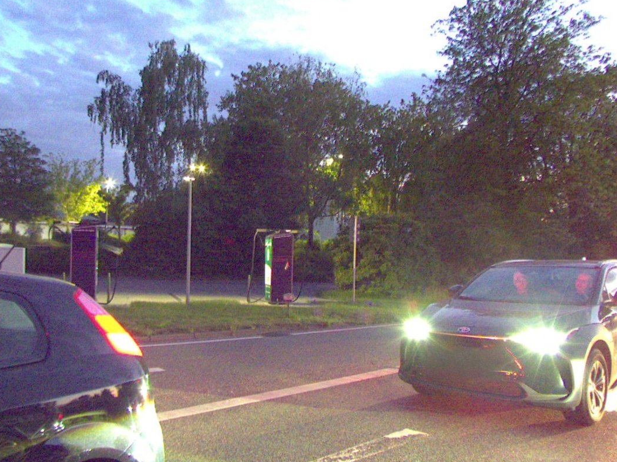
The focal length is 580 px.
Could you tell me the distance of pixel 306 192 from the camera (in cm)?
3884

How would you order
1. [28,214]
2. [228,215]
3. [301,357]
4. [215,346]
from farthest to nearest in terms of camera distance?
[28,214], [228,215], [215,346], [301,357]

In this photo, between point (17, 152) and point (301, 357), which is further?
point (17, 152)

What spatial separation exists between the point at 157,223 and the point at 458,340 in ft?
100

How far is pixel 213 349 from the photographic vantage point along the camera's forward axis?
9777 mm

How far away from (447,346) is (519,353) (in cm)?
66

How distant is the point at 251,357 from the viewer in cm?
924

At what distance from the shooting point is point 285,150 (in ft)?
121

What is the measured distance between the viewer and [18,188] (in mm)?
41325

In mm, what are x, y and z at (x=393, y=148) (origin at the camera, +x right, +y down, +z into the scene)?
(7633, -7348, 57047)

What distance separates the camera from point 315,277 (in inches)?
1570

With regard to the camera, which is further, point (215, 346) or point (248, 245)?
point (248, 245)

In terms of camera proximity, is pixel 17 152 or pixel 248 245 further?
pixel 17 152

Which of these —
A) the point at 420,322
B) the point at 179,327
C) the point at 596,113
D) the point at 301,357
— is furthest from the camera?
the point at 596,113

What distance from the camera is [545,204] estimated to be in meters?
34.1

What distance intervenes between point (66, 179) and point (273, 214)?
43268 millimetres

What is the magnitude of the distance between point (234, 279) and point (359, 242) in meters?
12.6

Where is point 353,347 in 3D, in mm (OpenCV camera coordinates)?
(780, 2016, 10668)

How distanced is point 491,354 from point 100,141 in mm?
31549

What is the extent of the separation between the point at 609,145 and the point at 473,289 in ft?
118

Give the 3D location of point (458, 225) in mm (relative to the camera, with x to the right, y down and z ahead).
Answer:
(6969, -195, 29520)

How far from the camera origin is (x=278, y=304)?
17.8 metres

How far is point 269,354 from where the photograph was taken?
31.2ft
